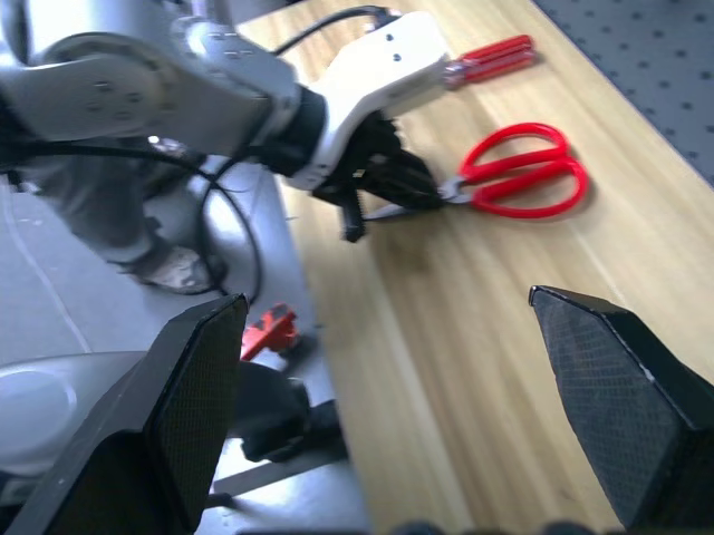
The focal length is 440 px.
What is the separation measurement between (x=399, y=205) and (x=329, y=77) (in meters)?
0.100

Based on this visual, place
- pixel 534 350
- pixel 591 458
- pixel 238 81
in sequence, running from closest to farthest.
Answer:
1. pixel 591 458
2. pixel 238 81
3. pixel 534 350

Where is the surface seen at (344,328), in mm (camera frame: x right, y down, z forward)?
(-5, 42, 300)

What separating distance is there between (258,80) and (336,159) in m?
0.061

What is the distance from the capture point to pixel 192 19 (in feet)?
0.713

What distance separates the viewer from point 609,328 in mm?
74

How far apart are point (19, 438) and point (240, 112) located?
24.4cm

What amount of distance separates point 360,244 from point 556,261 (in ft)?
0.440

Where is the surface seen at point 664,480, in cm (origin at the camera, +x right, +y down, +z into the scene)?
(4.5, 3.1, 6.2)

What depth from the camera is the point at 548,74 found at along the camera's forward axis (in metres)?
0.368

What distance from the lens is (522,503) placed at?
0.769 ft

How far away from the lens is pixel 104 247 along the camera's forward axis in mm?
1021

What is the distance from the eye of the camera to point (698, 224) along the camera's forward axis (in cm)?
28.3

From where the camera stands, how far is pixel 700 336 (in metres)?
0.252

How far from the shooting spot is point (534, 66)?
0.375m

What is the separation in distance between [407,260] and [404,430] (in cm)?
11.5

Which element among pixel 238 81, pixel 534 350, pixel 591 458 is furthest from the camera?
pixel 534 350

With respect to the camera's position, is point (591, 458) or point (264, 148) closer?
point (591, 458)

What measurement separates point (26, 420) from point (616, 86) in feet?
1.603

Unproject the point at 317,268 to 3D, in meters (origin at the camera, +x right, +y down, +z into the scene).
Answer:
(-0.025, 0.001, 0.327)

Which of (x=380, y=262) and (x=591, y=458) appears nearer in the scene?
(x=591, y=458)

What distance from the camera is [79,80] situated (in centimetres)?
18.6

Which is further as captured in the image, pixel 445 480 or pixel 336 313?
pixel 336 313
